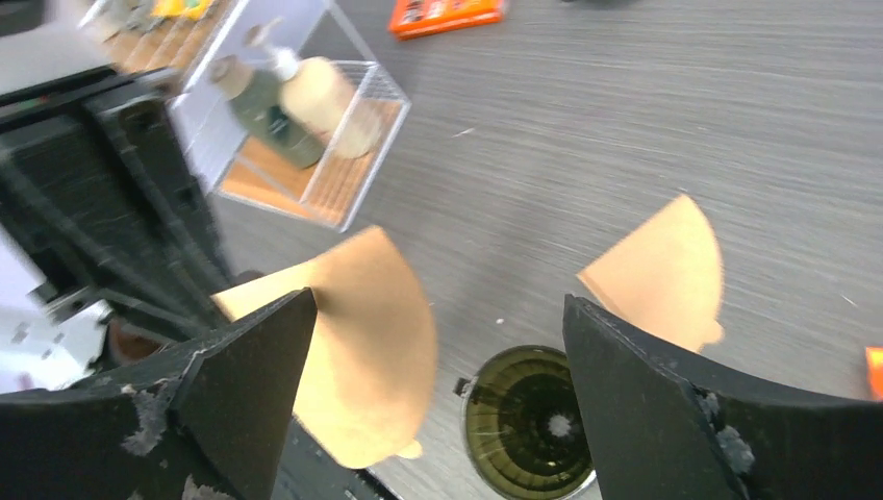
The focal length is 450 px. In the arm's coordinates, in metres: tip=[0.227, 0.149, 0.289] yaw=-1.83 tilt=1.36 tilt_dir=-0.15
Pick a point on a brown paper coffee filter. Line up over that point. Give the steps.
Brown paper coffee filter: at (362, 400)
Going straight down, the gripper lands at: (594, 403)
Gap right in the picture ≈ -0.050 m
Gap up in the picture ≈ -0.025 m
Picture right, in the arm's axes = (cos(yaw), sin(yaw)) = (cos(-1.83), sin(-1.83)) = (-0.256, -0.967)
Picture up, in the arm's axes = (-sin(yaw), cos(yaw)) = (0.967, -0.256)
Move = gap right × picture right + gap up × picture up = -0.050 × (-0.256, -0.967) + (-0.025) × (0.967, -0.256) = (-0.011, 0.055) m
Goal = tip + move = (0.227, 0.149) + (-0.011, 0.055) = (0.216, 0.204) m
Distance to move = √((-0.011)² + 0.055²) = 0.056 m
Lined up before the move (within 0.02 m)? 0.056 ≥ 0.02, so no
